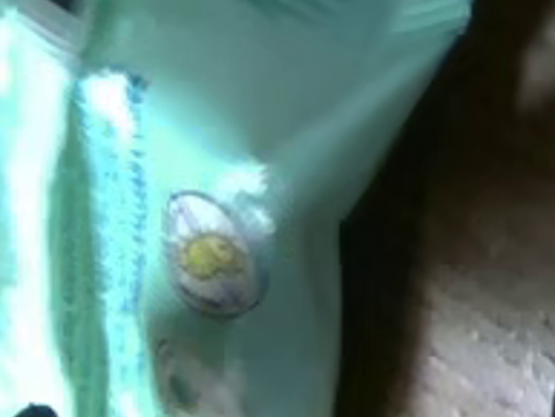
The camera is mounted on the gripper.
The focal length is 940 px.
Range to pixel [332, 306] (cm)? It's roughly 11.3 centimetres from the lens.
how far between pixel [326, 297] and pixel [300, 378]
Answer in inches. My estimate is 0.4 inches.
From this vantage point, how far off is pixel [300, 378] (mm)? About 115 millimetres from the camera.
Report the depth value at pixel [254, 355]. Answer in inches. Depth: 4.5 inches.
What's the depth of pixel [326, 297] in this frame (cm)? 11.2 centimetres or so.
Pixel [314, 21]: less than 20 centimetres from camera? yes
